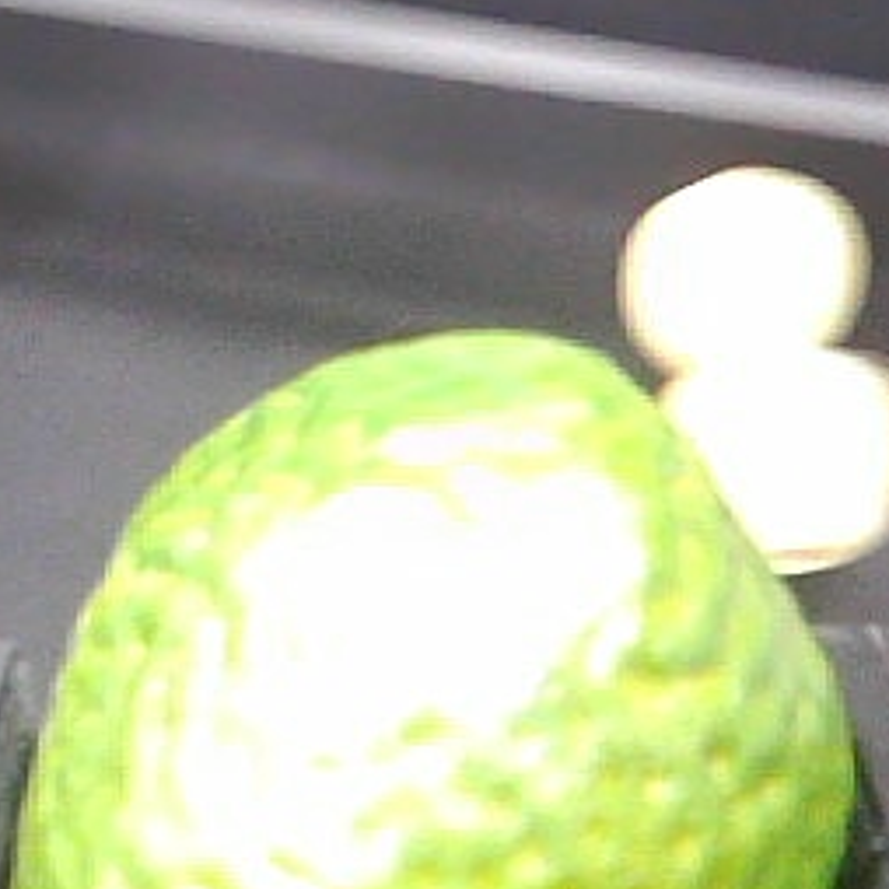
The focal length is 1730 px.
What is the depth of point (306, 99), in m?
0.78
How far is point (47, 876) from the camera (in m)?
0.11
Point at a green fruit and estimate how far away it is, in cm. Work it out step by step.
Position in the image: (446, 782)
Endpoints: (40, 763), (848, 763)
Apparent size = 848 - 40 = 808 px
Physical size ~ 5.2 cm
Depth = focal length * physical size / apparent size = 1730 * 5.2 / 808 = 11.1 cm
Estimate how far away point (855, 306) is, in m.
0.74
